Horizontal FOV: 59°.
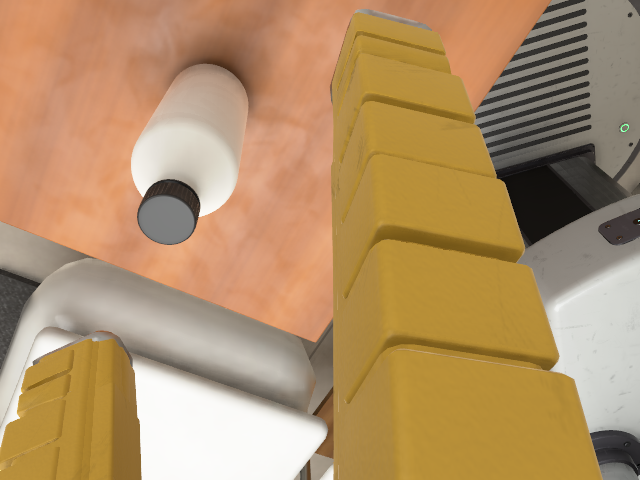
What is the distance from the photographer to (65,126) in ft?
1.44

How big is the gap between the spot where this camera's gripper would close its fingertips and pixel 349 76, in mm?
64

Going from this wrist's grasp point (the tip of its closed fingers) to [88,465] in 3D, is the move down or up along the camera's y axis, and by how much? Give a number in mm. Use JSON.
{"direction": "down", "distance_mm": 26}

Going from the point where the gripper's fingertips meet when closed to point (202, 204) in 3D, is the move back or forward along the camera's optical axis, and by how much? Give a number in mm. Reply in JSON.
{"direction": "forward", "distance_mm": 166}

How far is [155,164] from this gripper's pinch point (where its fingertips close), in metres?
0.18

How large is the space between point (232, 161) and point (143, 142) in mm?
48

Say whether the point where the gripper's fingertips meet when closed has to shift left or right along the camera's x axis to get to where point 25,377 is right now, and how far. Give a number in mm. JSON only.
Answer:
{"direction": "left", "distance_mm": 66}

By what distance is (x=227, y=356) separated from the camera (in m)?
1.10

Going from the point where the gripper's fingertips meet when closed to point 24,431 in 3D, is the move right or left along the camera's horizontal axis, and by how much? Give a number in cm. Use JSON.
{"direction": "left", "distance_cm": 5.7}

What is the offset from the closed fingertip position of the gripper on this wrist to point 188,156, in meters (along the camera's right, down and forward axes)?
(-0.066, -0.059, 0.157)

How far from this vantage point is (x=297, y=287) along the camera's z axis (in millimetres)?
527

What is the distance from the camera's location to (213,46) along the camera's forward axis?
0.41 meters

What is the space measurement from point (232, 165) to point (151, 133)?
1.81 inches

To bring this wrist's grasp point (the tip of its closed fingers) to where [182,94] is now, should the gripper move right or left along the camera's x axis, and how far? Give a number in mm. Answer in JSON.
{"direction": "left", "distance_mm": 81}

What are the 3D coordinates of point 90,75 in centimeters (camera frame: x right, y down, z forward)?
(-16.9, -12.1, 42.0)

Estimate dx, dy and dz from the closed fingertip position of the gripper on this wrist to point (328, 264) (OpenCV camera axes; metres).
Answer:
(0.011, 0.007, 0.376)

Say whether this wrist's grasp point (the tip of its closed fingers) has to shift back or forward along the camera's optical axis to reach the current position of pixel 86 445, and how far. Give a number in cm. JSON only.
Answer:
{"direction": "back", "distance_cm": 3.1}

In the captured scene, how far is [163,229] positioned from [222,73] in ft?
0.57

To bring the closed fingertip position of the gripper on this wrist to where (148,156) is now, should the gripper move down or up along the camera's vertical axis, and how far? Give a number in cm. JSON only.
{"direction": "up", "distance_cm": 5.9}

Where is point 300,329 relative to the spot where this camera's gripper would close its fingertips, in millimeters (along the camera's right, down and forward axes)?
(-16, 71, 412)
